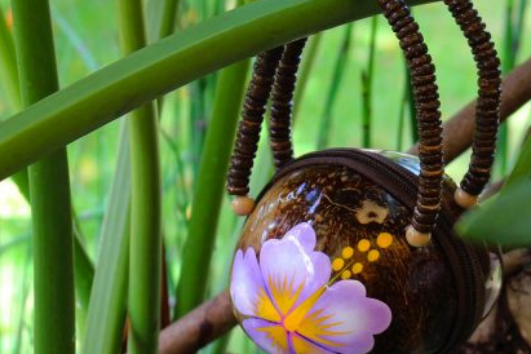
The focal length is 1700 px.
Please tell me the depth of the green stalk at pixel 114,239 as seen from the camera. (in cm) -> 103.2 cm
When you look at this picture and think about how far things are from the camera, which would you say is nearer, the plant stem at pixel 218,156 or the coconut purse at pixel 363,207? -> The coconut purse
